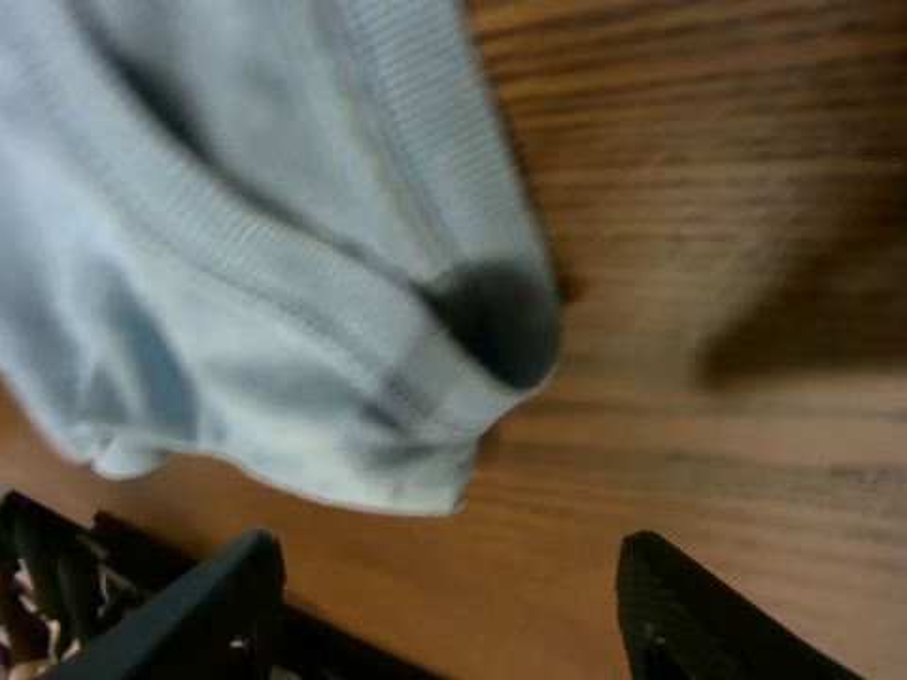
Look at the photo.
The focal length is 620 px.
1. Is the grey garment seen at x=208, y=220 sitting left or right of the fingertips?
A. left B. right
A
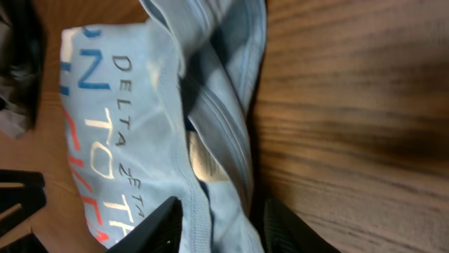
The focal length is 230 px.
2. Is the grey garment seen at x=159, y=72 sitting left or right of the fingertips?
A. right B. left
B
